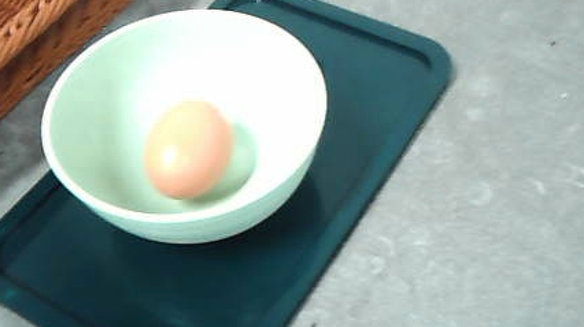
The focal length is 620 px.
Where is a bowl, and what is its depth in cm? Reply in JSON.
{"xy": [229, 59], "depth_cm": 33.4}
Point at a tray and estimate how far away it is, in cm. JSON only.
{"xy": [170, 316], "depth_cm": 30.4}
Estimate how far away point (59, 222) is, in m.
0.337
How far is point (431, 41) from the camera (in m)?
0.379
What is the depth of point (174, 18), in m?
0.327
